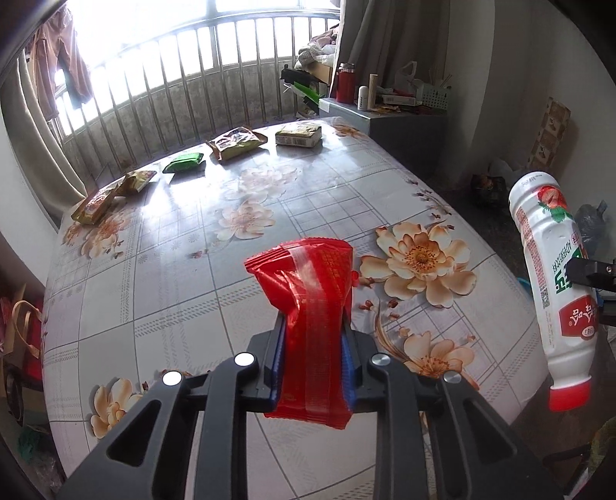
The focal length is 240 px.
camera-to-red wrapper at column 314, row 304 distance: 4 inches
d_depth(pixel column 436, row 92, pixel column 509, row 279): 23 inches
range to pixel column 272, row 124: 70 inches
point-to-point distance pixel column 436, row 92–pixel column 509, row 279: 43 inches
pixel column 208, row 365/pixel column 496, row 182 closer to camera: pixel column 208, row 365
